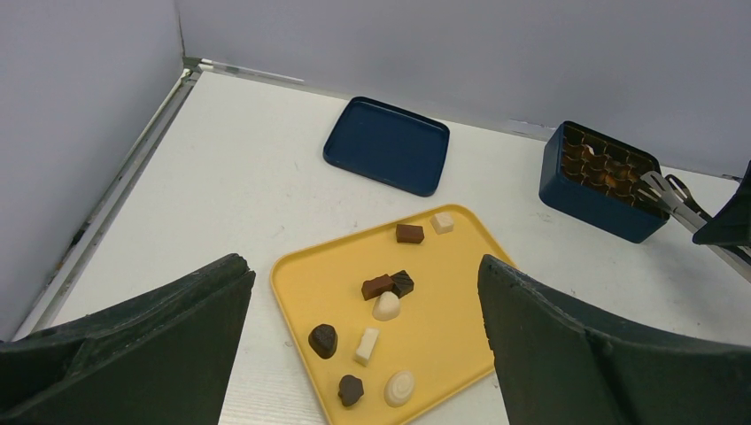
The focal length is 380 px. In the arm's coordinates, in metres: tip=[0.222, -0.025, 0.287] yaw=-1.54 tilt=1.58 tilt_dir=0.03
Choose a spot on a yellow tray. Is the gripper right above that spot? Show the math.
Yellow tray: pixel (431, 343)
Where the gripper would land: (303, 421)
Gap right in the image: about 0.134 m
Gap up in the image: about 0.088 m
Image right, in the arm's axes = (cos(yaw), sin(yaw)) = (cos(-1.54), sin(-1.54)) = (0.031, -1.000)
Image up, in the arm's axes = (-sin(yaw), cos(yaw)) = (1.000, 0.031)
Move = gap right * image right + gap up * image up = 0.134 * (0.031, -1.000) + 0.088 * (1.000, 0.031) = (0.092, -0.131) m
New position = tip + move = (0.222, -0.025) + (0.092, -0.131) = (0.314, -0.156) m
Length of the move = sqrt(0.092^2 + (-0.131)^2) = 0.160 m
Lined up (within 0.02 m)? 0.160 >= 0.02, so no
